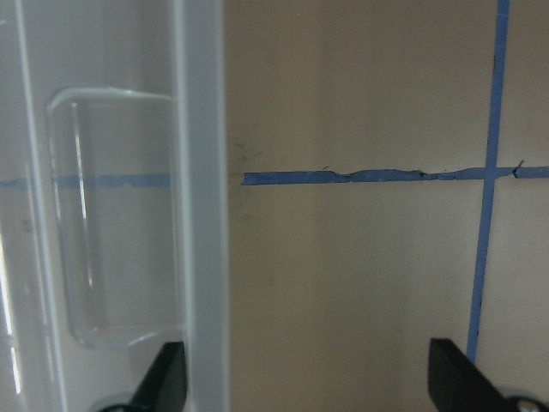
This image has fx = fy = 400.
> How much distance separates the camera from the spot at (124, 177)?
~30.6 cm
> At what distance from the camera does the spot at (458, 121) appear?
~32.8 cm
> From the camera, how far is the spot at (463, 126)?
~33.0 cm
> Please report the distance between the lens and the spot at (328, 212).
~33.1 cm
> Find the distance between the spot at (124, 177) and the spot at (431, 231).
~25.9 cm
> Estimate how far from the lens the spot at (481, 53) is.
~31.9 cm
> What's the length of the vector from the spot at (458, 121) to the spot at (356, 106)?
~8.8 cm
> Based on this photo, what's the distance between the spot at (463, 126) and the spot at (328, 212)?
~13.3 cm
